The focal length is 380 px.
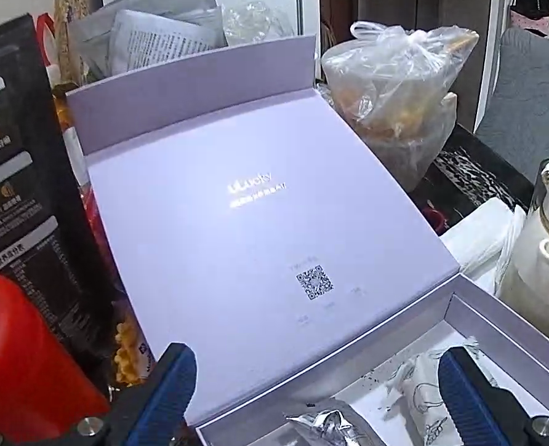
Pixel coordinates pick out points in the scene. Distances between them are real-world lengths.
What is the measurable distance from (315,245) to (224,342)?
0.092 meters

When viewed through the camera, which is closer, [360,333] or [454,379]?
[454,379]

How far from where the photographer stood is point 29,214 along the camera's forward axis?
213mm

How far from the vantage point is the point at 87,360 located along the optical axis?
26.4 cm

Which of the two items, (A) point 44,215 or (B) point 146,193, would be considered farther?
(B) point 146,193

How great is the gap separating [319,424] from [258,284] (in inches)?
3.73

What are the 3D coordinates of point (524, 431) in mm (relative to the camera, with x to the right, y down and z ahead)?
(56, 47, 62)

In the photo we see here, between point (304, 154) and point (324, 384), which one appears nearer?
point (324, 384)

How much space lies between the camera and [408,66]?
33.7 cm

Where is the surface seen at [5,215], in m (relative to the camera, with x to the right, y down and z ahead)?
(-0.177, -0.008, 0.201)

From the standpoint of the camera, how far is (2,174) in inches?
7.67

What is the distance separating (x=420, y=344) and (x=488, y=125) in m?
0.754

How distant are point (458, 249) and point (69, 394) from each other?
33.3cm

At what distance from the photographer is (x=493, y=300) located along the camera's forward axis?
241 millimetres

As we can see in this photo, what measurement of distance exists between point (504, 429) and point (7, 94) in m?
0.285

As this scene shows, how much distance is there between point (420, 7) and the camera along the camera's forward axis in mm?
2439

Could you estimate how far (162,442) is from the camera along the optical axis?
83mm

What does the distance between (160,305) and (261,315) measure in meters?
0.063

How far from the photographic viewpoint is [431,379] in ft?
0.666

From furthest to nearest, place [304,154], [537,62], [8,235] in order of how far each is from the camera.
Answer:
1. [537,62]
2. [304,154]
3. [8,235]

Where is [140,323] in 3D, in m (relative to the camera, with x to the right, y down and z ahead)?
(-0.082, 0.060, 0.214)

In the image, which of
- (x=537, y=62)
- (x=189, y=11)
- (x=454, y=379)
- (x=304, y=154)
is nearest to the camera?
(x=454, y=379)

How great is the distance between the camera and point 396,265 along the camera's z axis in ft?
0.844
